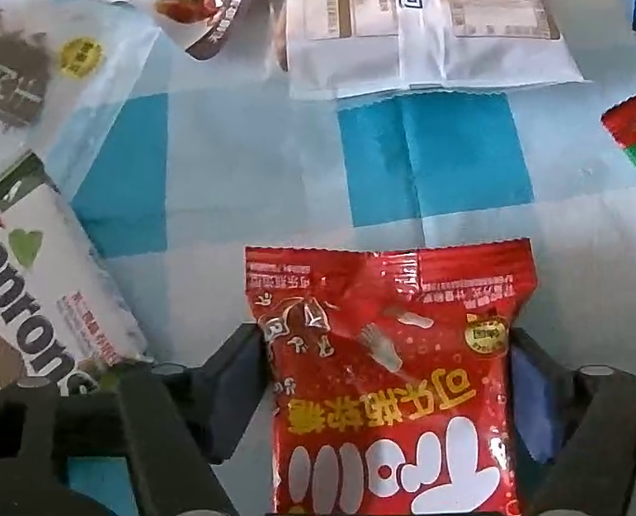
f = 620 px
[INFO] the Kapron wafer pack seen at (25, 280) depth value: 161 millimeters.
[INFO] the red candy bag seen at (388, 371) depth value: 144 millimeters.
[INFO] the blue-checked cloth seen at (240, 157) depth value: 188 millimeters.
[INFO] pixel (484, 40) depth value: 175 millimeters.
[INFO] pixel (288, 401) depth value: 144 millimeters.
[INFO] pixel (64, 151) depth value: 195 millimeters.
